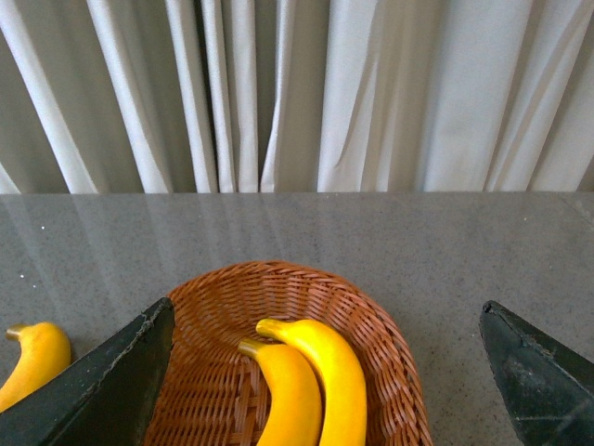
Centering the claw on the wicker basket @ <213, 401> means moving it 0.080 m left and 0.217 m down.
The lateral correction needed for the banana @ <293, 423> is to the left.
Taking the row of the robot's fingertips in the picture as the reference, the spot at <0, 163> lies above it.
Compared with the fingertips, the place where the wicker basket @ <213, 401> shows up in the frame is lower.
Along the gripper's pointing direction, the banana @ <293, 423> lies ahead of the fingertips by 0.075 m.
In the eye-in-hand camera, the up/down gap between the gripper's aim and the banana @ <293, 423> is 0.173 m down.
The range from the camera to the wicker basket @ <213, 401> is 0.314 m.
